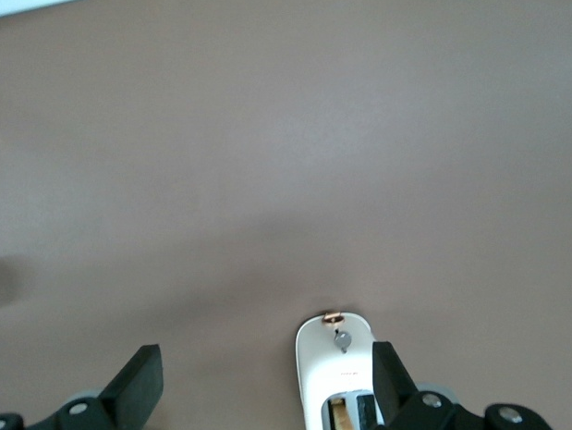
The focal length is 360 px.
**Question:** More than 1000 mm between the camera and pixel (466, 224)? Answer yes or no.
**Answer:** no

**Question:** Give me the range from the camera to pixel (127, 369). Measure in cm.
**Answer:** 13

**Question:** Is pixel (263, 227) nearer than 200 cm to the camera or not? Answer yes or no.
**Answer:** yes

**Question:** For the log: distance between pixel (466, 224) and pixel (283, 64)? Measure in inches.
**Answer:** 17

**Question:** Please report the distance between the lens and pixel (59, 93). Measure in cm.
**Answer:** 62

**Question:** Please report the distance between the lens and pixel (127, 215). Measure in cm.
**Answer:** 63

